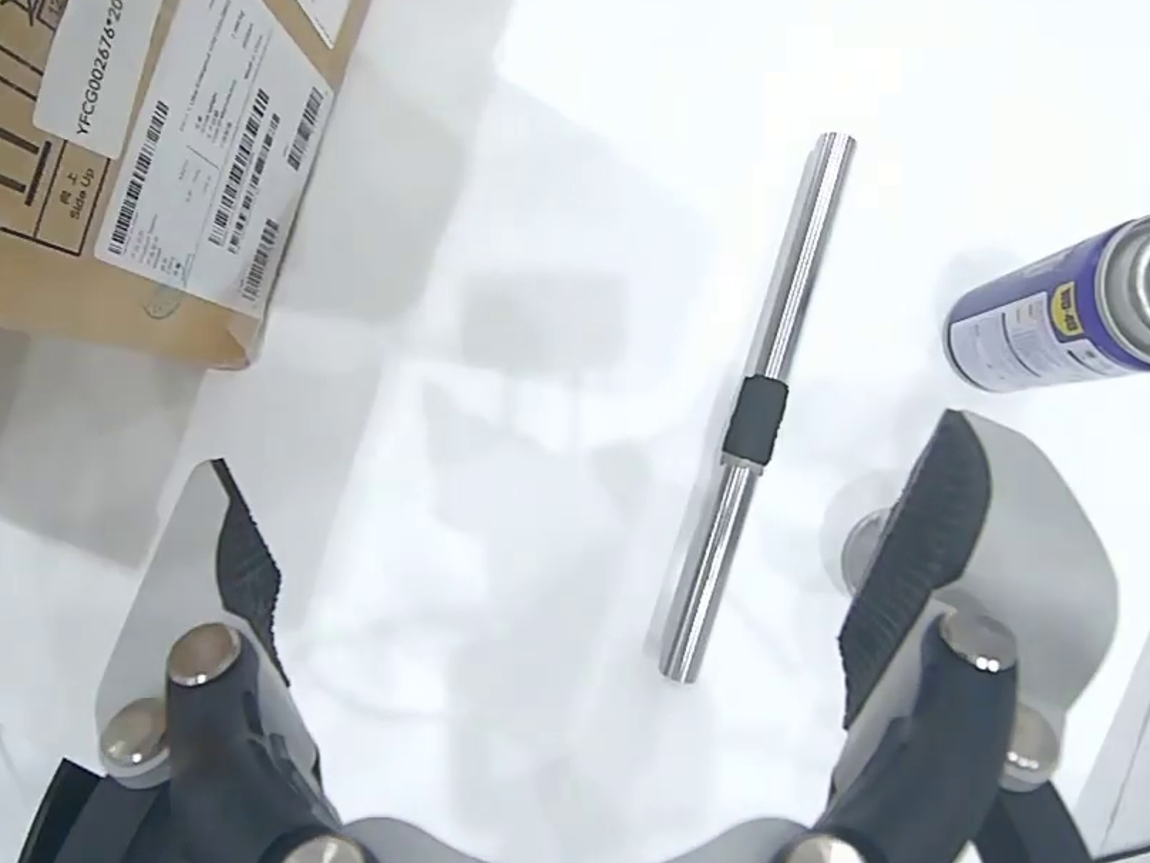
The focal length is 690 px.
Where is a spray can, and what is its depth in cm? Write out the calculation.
Position in the image: (1086, 316)
Endpoints: (1080, 242), (1113, 375)
Size in pixels = √((1113 − 1080)² + (375 − 242)²) = 137 px
Actual size ≈ 4.0 cm
Distance from the camera = focal length × actual size ÷ size in pixels = 690 × 4.0 ÷ 137 = 20.1 cm
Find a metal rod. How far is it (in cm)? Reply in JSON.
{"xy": [760, 405], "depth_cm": 26.4}
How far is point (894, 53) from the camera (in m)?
0.28
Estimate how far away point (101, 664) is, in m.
0.28
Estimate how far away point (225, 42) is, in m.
0.20
